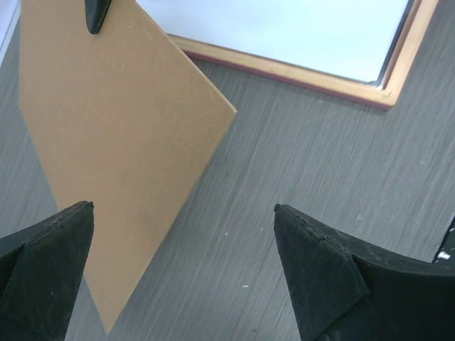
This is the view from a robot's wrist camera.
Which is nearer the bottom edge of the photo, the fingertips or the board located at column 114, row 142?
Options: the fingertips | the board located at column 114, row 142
the fingertips

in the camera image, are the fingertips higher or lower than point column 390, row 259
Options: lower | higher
higher

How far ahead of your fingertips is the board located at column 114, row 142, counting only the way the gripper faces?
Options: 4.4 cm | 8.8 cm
8.8 cm

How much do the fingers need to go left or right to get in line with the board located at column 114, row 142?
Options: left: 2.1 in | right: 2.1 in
left: 2.1 in

